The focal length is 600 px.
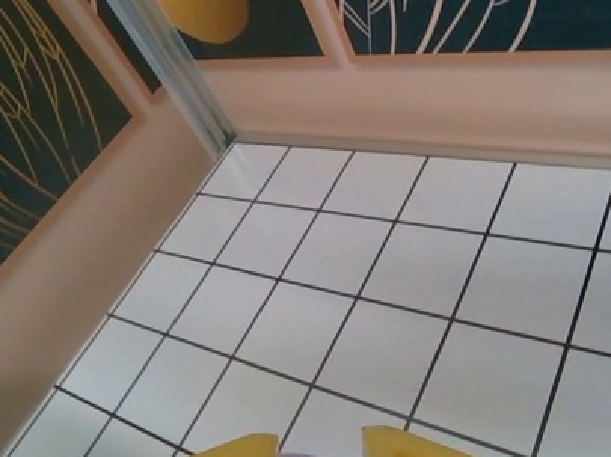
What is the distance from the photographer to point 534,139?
629 mm

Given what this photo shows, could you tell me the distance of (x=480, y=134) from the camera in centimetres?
66.4

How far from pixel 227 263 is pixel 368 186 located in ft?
0.616

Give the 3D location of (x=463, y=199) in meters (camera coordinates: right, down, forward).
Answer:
(0.166, -0.030, 0.623)

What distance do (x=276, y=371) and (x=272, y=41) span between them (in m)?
0.392

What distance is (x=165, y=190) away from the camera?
844 mm

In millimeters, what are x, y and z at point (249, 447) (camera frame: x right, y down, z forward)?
(-8, 30, 82)

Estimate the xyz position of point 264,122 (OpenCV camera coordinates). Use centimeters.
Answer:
(-5.8, -15.0, 85.5)

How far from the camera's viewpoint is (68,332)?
725 millimetres

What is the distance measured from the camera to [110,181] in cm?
78.2

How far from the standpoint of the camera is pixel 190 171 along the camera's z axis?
88.1 cm

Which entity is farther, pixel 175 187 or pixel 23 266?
pixel 175 187

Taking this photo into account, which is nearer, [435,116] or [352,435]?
[352,435]

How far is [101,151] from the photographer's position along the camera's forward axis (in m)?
0.765

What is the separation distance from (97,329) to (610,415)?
550 millimetres

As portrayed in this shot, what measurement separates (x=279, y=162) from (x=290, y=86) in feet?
0.320

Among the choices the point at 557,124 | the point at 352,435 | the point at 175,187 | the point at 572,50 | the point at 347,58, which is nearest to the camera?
the point at 352,435

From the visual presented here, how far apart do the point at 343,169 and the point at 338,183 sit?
23mm

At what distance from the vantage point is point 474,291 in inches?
21.54

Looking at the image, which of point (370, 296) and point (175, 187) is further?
point (175, 187)

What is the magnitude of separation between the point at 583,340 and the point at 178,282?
0.442m

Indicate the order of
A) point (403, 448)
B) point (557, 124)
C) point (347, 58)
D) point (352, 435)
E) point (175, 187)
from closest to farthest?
point (403, 448) → point (352, 435) → point (557, 124) → point (347, 58) → point (175, 187)

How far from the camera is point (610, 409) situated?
1.427 feet
